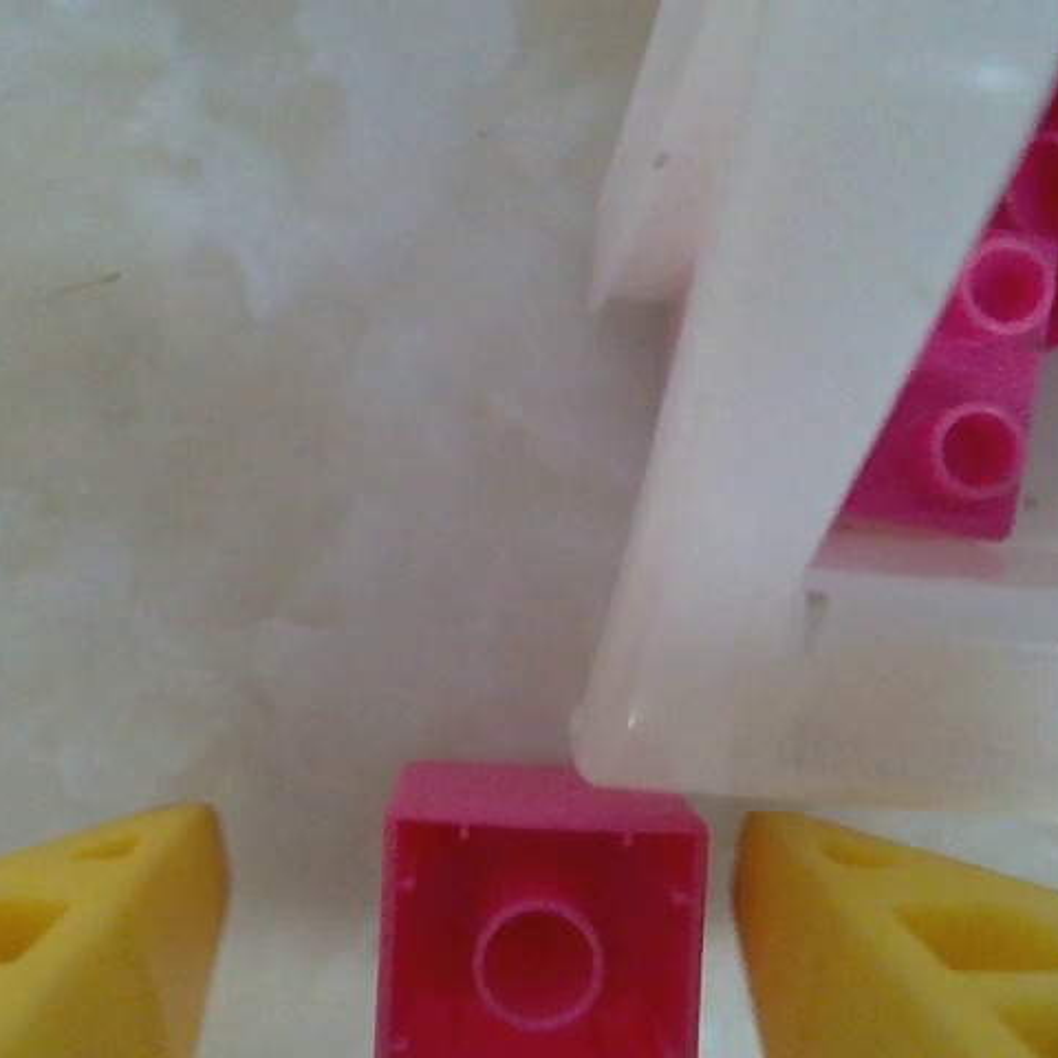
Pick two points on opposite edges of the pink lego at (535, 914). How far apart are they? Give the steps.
Real size ~ 3.1 cm
Endpoints: (383, 908), (702, 922)
Size in pixels = sqrt((702 - 383)**2 + (922 - 908)**2) = 319 px
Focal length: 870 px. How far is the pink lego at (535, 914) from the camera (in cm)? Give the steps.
Depth = focal length * real size / size in pixels = 870 * 3.1 / 319 = 8.5 cm
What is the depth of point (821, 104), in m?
0.035
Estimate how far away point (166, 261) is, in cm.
10.9
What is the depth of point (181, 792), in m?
0.108
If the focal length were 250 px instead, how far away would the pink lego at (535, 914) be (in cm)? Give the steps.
Depth = focal length * real size / size in pixels = 250 * 3.1 / 319 = 2.4 cm
